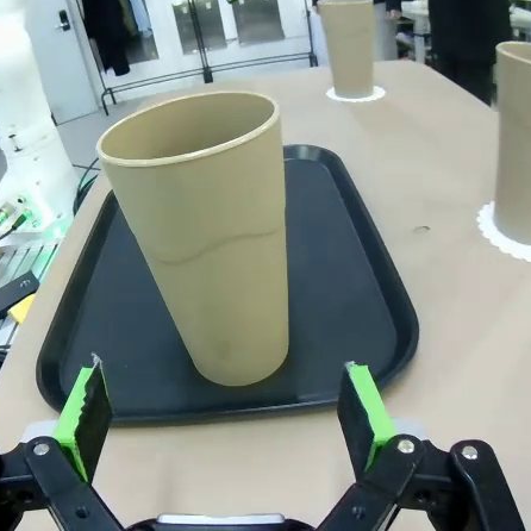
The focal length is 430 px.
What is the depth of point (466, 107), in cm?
55.1
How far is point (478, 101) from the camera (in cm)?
56.3
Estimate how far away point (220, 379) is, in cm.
26.0
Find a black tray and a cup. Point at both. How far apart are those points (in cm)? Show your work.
Black tray: pixel (351, 311), depth ≈ 29.1 cm
Cup: pixel (193, 164), depth ≈ 16.0 cm
Gap across the image ≈ 12.6 cm
Depth gap = 29.1 − 16.0 = 13.1 cm
Straight-line distance = √(gap across the image² + depth gap²) = √(12.6² + 13.1²) = 18.2 cm
